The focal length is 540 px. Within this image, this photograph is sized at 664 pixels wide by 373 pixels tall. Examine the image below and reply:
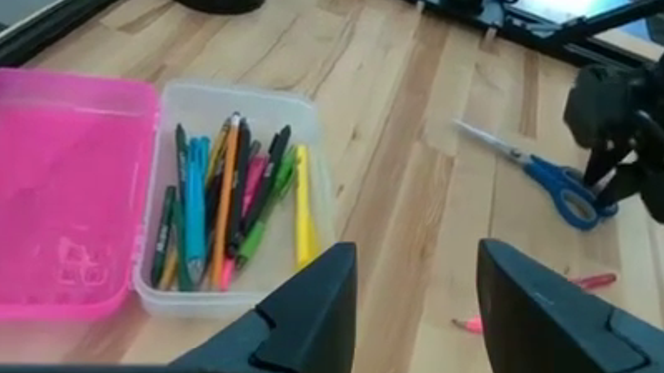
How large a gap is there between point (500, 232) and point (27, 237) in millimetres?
374

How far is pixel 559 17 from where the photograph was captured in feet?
2.655

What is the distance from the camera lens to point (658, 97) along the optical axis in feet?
1.366

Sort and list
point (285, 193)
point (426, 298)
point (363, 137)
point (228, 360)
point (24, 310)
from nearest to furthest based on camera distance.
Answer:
point (228, 360) < point (24, 310) < point (426, 298) < point (285, 193) < point (363, 137)

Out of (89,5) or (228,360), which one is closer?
(228,360)

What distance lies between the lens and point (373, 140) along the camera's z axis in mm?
533

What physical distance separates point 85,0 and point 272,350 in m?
0.594

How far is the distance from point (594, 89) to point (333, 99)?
0.254 meters

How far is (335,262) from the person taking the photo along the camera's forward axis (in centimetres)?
9.4

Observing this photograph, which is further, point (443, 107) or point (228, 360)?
point (443, 107)

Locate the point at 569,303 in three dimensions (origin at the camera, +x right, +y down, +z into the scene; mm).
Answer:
(34, 17, 74)

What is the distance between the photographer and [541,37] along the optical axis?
741 mm

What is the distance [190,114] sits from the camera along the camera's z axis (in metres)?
0.485

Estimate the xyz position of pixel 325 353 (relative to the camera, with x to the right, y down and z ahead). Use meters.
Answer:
(-0.001, 0.022, 0.072)

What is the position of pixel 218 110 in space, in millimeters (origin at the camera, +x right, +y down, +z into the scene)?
(-100, -68, 491)

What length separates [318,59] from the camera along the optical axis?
0.610 meters

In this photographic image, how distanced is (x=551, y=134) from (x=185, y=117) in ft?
1.332

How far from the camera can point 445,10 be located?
2.407ft

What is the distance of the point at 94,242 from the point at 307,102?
215 mm

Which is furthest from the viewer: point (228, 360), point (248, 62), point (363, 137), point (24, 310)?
point (248, 62)

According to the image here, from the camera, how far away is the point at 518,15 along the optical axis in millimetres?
767

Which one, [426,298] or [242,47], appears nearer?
[426,298]

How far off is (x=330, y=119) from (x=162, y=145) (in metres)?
0.169
